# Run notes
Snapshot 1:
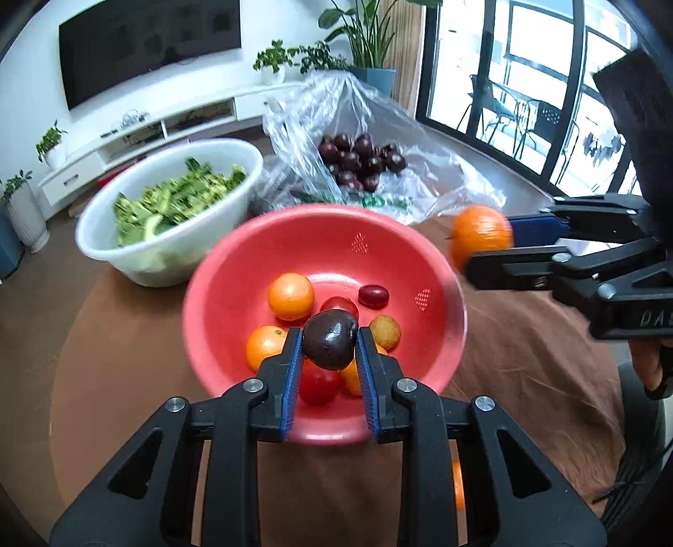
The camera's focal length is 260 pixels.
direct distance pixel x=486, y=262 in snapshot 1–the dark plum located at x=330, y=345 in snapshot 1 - 7.8 centimetres.
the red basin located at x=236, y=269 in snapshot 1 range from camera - 20.1 centimetres.
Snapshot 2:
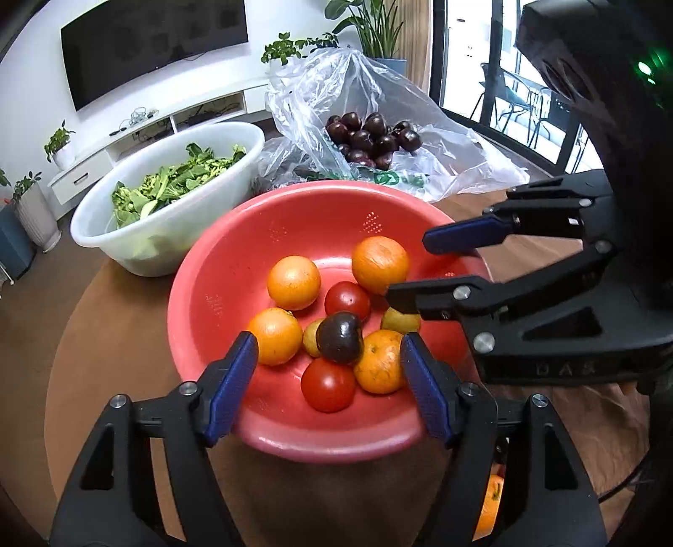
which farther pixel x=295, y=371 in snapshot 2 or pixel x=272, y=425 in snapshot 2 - Pixel x=295, y=371 in snapshot 2.
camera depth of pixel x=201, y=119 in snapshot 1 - 147.3 centimetres.
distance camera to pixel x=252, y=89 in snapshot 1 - 141.0 centimetres.
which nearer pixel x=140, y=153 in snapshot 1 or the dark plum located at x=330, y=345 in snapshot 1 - The dark plum located at x=330, y=345 in snapshot 1.
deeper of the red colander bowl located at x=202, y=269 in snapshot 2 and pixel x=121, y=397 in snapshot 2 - The red colander bowl located at x=202, y=269 in snapshot 2.
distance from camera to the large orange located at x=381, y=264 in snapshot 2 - 15.9 centimetres.
